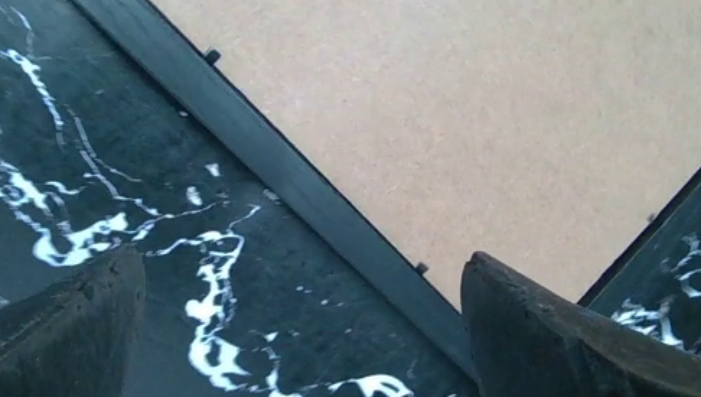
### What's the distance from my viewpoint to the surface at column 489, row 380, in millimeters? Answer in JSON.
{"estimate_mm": 131}

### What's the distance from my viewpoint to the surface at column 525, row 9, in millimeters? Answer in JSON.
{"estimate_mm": 242}

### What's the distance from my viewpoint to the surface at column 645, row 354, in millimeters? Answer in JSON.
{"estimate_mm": 89}

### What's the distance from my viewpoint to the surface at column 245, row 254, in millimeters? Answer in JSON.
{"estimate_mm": 232}

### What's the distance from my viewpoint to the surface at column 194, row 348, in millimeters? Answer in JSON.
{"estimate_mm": 234}

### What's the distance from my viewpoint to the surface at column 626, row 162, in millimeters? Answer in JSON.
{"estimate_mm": 282}

